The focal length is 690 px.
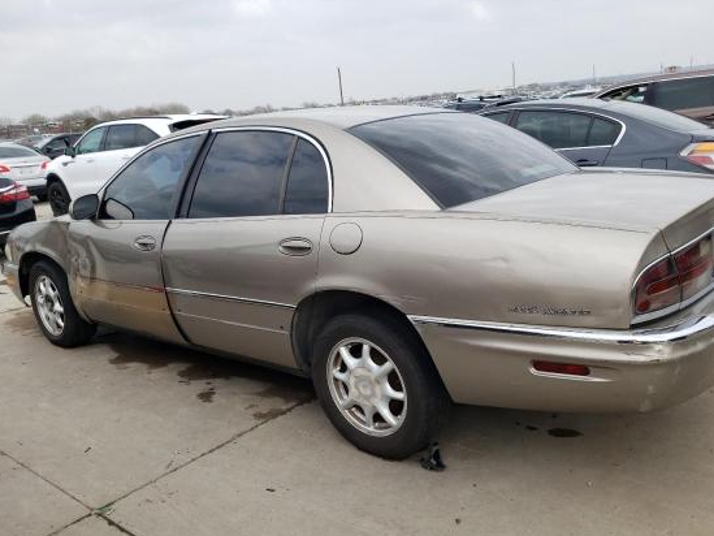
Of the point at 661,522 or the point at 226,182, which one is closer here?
the point at 661,522

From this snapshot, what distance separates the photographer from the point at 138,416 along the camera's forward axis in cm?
379

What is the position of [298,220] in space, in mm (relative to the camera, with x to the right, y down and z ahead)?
(-272, -220, 3231)

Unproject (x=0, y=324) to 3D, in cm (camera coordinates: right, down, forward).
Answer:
(-301, 48, 584)

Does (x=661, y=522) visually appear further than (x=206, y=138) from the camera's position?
No

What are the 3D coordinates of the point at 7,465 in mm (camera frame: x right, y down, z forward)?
(-1705, 960, 3359)

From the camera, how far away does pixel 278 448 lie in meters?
3.34

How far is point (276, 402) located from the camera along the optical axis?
152 inches

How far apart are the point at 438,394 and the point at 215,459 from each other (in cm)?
113

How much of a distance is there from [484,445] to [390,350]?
72cm

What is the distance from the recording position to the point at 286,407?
3779 mm

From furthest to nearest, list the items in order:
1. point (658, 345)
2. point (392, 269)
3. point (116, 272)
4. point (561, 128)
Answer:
point (561, 128) > point (116, 272) > point (392, 269) > point (658, 345)

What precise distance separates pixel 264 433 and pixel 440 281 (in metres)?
1.37

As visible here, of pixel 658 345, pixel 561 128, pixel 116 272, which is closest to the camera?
pixel 658 345

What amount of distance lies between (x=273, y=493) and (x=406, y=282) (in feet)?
3.52

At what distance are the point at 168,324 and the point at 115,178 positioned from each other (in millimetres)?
1096

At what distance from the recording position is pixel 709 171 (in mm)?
5407

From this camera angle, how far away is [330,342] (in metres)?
3.16

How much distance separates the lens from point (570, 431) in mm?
3304

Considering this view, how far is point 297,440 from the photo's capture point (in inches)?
134

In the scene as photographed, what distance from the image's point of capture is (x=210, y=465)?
10.6 feet

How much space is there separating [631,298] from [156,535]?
199 cm

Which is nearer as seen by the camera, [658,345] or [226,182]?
[658,345]
